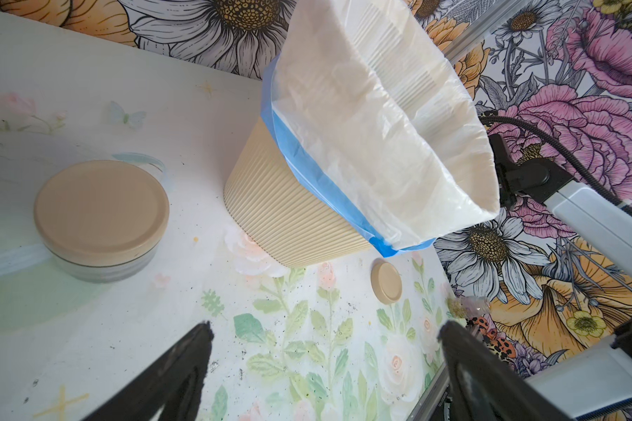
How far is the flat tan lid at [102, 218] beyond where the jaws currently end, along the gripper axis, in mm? 100 millimetres
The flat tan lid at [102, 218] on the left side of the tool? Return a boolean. True
